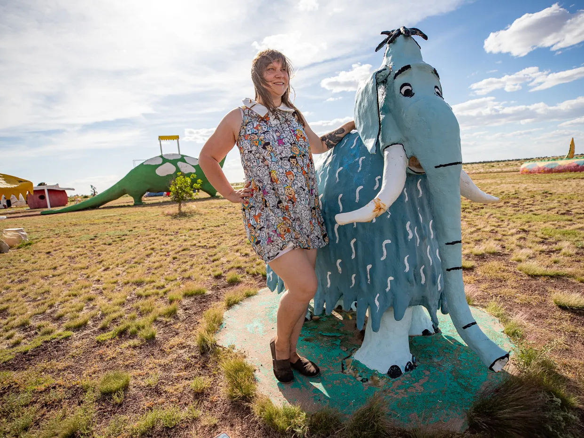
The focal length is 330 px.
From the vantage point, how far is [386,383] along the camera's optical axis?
6.96 feet

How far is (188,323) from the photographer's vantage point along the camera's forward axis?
11.0 feet

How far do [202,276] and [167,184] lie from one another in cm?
1460

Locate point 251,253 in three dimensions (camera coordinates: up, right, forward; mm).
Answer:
(-641, -740, 6142)

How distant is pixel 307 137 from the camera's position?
2106 millimetres

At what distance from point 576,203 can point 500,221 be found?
3450 millimetres

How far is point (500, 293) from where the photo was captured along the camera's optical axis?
3.60m

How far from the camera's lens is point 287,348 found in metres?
2.22

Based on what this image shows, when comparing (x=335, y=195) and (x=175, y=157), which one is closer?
(x=335, y=195)

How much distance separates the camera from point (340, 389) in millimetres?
2115

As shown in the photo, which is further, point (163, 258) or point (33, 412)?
point (163, 258)

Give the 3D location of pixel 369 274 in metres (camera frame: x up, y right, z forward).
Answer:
(-0.35, 0.48, 2.06)

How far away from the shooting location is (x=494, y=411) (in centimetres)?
177

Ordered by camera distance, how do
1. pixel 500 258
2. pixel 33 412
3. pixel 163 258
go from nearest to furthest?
pixel 33 412
pixel 500 258
pixel 163 258

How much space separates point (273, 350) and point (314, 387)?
0.37 meters

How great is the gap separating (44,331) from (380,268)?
11.1ft

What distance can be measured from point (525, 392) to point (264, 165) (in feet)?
6.39

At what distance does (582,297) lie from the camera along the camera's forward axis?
317 cm

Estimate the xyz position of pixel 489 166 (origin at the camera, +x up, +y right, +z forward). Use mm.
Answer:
(7587, 28465, 47211)

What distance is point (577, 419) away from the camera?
175cm

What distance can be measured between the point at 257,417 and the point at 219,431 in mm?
225

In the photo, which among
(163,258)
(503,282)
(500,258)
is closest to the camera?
(503,282)

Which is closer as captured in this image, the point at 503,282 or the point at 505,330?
the point at 505,330
